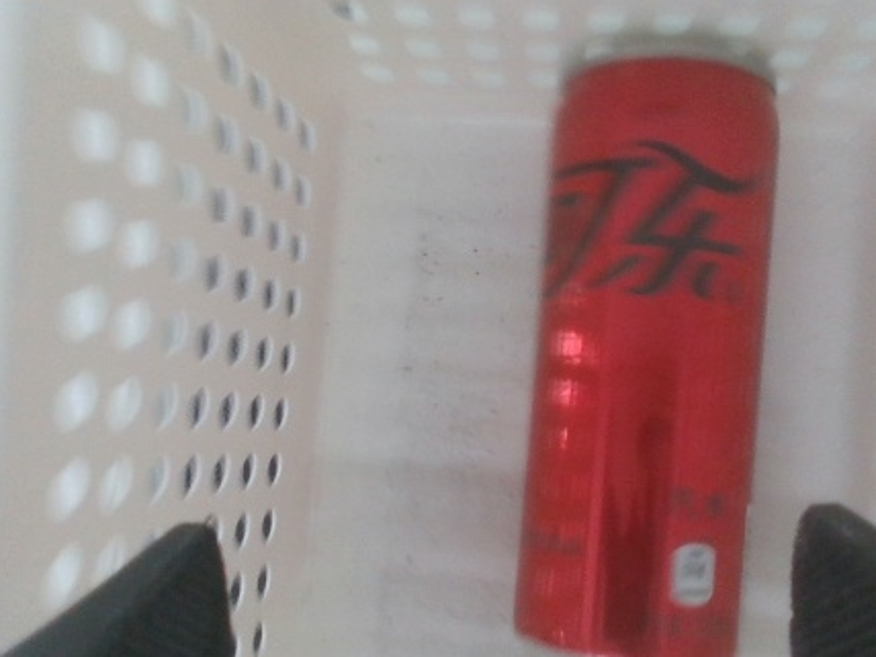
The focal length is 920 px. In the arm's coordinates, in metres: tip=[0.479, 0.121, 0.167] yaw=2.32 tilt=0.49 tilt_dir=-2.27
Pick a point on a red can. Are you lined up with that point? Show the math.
Red can: at (668, 127)
Going straight down, the gripper lands at: (536, 513)
Offset right in the picture ≈ 0.035 m
Offset up in the picture ≈ 0.088 m
Picture right, in the arm's axes = (cos(yaw), sin(yaw)) = (cos(2.32), sin(2.32)) = (-0.681, 0.732)
Picture up, in the arm's axes = (-sin(yaw), cos(yaw)) = (-0.732, -0.681)
Move = offset right × picture right + offset up × picture up = 0.035 × (-0.681, 0.732) + 0.088 × (-0.732, -0.681) = (-0.088, -0.034) m
Goal = tip + move = (0.479, 0.121) + (-0.088, -0.034) = (0.391, 0.087) m
Length of the move = √((-0.088)² + (-0.034)²) = 0.094 m
Lined up (within 0.02 m)? 0.094 ≥ 0.02, so no
